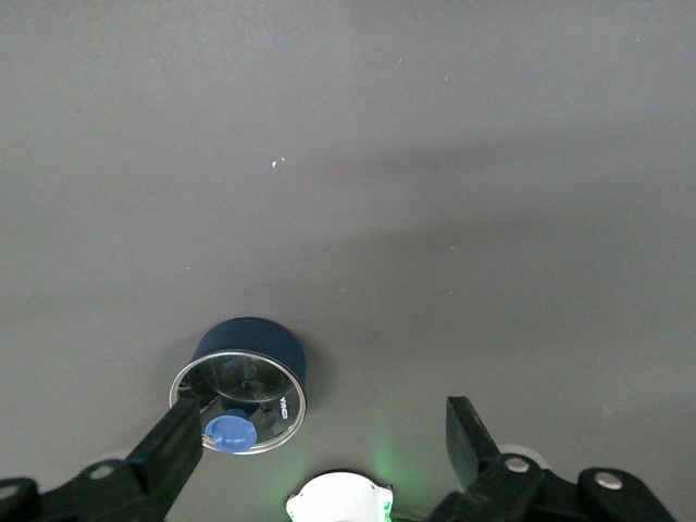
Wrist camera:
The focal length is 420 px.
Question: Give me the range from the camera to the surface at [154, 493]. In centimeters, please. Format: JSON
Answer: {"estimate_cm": 11.7}

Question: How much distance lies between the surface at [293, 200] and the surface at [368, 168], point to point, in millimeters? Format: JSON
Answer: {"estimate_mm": 99}

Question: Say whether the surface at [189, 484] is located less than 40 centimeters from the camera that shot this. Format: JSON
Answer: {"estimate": false}

